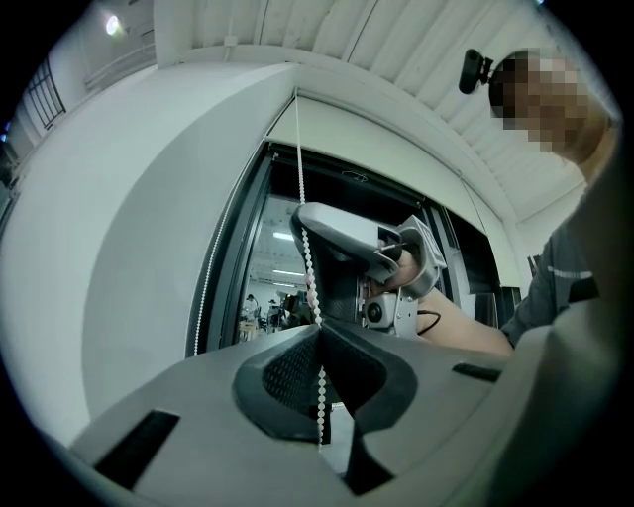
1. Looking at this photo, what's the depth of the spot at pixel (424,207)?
Approximately 69.2 centimetres.
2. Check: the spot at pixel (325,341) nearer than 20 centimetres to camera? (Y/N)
Y.
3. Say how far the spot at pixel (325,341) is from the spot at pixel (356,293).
Approximately 7.4 centimetres.
